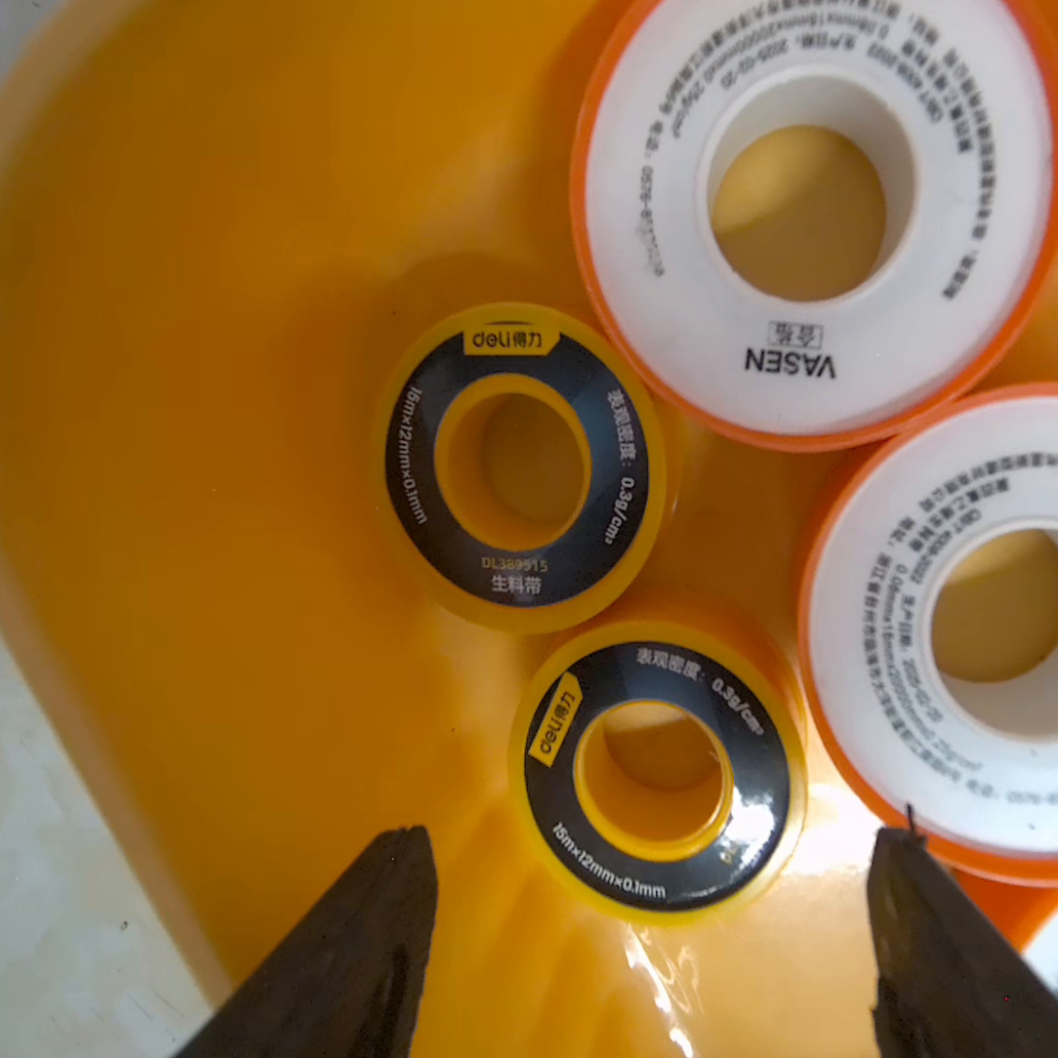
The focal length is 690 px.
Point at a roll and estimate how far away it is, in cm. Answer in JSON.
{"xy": [820, 14], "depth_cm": 9.6}
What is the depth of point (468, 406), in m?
0.117
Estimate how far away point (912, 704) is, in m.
0.106
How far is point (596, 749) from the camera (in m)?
0.129
